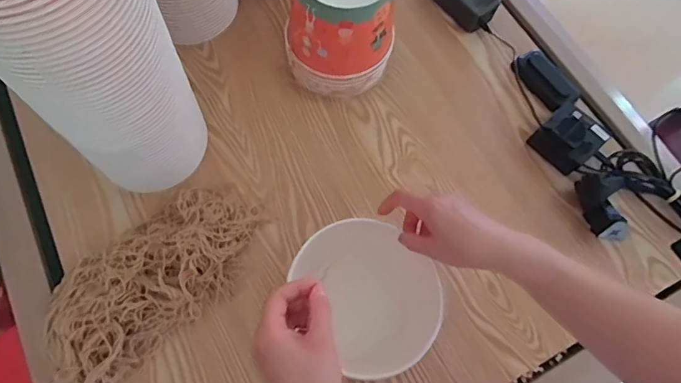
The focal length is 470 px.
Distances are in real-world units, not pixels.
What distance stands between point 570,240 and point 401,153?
10.22 inches

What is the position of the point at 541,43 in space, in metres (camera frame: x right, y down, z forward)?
(0.332, -0.249, 0.801)

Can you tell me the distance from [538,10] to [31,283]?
89.5 cm

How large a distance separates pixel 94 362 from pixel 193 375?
119mm

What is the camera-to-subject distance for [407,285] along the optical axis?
637mm

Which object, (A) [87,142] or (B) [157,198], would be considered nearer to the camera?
(A) [87,142]

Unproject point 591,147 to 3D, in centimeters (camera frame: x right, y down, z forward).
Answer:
(34.7, -6.3, 68.4)

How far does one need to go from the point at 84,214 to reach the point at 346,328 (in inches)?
15.59

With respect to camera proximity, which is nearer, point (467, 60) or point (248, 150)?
point (248, 150)

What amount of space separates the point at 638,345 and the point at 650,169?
0.397 m

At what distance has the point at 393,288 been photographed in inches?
25.05

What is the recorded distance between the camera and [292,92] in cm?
72.7

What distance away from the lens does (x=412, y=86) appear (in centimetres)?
75.2

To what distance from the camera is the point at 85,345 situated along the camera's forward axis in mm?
551

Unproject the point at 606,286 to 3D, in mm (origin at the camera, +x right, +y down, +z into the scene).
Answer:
(229, 82, 436)

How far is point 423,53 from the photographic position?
775 millimetres

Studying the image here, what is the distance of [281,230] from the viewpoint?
657 mm

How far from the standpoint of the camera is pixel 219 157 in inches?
26.92

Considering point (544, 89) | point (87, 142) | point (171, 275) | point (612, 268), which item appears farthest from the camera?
point (544, 89)

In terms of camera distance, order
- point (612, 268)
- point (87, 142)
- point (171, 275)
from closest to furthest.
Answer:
point (87, 142), point (171, 275), point (612, 268)

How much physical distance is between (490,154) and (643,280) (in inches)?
10.09

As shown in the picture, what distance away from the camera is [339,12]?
0.570 metres

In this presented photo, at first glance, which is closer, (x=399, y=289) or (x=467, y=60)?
(x=399, y=289)
